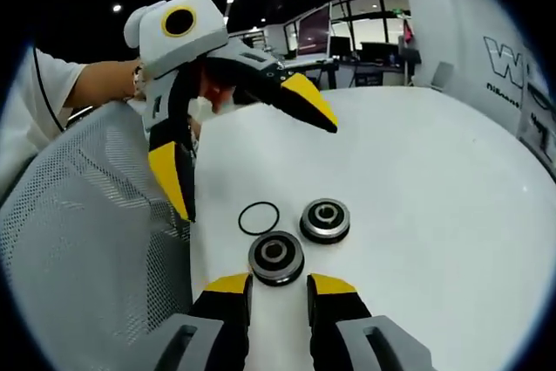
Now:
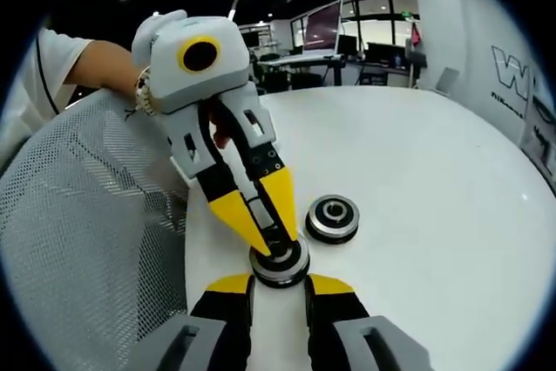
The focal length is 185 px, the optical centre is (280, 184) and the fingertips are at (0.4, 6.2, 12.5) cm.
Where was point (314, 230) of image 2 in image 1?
[307, 231]
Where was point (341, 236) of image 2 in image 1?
[333, 236]
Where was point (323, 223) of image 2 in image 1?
[316, 225]
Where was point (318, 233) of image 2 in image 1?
[311, 234]
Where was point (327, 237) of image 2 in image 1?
[320, 237]
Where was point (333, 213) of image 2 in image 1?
[324, 215]
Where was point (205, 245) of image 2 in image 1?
[207, 249]
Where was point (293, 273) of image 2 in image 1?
[288, 272]
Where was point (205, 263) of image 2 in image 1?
[208, 265]
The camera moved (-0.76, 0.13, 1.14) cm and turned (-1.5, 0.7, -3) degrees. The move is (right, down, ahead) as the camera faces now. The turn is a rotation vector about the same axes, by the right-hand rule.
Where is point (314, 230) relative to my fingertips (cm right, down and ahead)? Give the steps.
Same point in image 1: (307, 231)
Lens distortion: small
With the camera's turn undone = (307, 231) rotated by (1.5, -0.7, 3) degrees = (302, 227)
Shift in x = 302 − 314 = -12 px
Pixels from centre = 302 − 280 = 22 px
Depth = (focal length × move right − pixels from centre × move ahead) ÷ shift = (185 × (-0.76) − 22 × 1.14) ÷ (-12) = (-140.6 − 25.08) ÷ (-12) = -165.68 ÷ (-12) = 13.8 cm
Right of the camera = (x − centre x) × depth ÷ focal length = (314 − 280) × 13.8 ÷ 185 = 2.5 cm
Down from the camera = (y − centre y) × depth ÷ focal length = (230 − 184) × 13.8 ÷ 185 = 3.4 cm
From the fingertips = (right, down, depth) − fingertips = (2.5, 3.4, 13.8) − (0.4, 6.2, 12.5) = (2.1, -2.8, 1.3) cm
Would the fingertips close on that exact spot? no
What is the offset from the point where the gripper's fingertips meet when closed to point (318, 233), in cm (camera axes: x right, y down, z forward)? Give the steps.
Same point in image 1: (311, 234)
Lens distortion: small
With the camera's turn undone = (311, 234) rotated by (1.5, -0.7, 3) degrees = (306, 230)
Shift in x = 306 − 318 = -12 px
Pixels from centre = 306 − 280 = 26 px
Depth = (focal length × move right − pixels from centre × move ahead) ÷ shift = (185 × (-0.76) − 26 × 1.14) ÷ (-12) = (-140.6 − 29.64) ÷ (-12) = -170.24 ÷ (-12) = 14.2 cm
Right of the camera ≈ 3.1 cm
Down from the camera ≈ 3.9 cm
From the fingertips = (right, down, depth) − fingertips = (3.1, 3.9, 14.2) − (0.4, 6.2, 12.5) = (2.7, -2.3, 1.7) cm
Would the fingertips close on that exact spot? no
